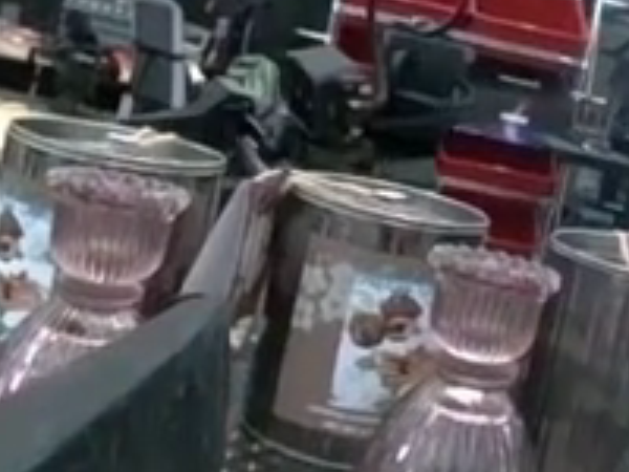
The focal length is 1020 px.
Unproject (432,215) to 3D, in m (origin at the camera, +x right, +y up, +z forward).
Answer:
(0.043, 0.007, 0.361)

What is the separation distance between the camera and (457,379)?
0.964 feet

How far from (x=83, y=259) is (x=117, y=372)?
0.218 meters

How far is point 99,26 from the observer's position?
3712 mm

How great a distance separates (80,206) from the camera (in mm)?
305

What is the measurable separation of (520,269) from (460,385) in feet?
0.128

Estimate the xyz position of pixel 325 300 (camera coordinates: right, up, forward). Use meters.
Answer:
(0.005, -0.022, 0.355)

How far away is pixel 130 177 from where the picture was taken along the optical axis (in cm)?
32.0

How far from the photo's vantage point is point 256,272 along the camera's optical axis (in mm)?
371

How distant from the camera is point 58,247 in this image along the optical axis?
0.997 ft

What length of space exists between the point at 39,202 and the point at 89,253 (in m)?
0.059

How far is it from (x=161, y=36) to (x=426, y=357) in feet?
11.126

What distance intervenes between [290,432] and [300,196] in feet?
0.270

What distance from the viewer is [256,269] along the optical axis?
37.1cm

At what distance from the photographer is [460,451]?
0.288 meters

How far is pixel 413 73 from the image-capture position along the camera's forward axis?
0.689 meters

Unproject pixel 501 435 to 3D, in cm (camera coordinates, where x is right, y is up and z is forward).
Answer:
(5.4, -5.7, 29.1)
